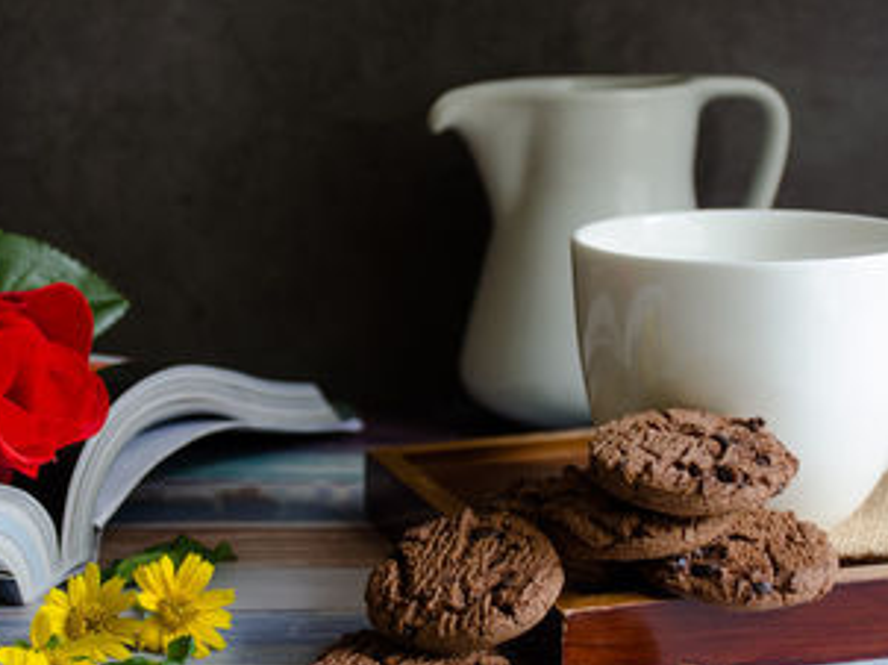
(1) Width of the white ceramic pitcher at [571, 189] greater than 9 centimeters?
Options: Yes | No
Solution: Yes
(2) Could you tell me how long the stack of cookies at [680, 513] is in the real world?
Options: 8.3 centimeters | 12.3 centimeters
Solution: 8.3 centimeters
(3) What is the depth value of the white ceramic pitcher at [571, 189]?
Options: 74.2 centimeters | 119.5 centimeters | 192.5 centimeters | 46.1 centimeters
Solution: 74.2 centimeters
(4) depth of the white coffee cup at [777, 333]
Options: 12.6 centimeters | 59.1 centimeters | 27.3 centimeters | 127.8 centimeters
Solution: 59.1 centimeters
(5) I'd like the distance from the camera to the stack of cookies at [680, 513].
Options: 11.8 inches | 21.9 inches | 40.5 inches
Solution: 21.9 inches
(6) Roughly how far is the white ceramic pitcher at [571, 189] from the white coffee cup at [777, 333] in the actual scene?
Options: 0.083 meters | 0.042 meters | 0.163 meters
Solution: 0.163 meters
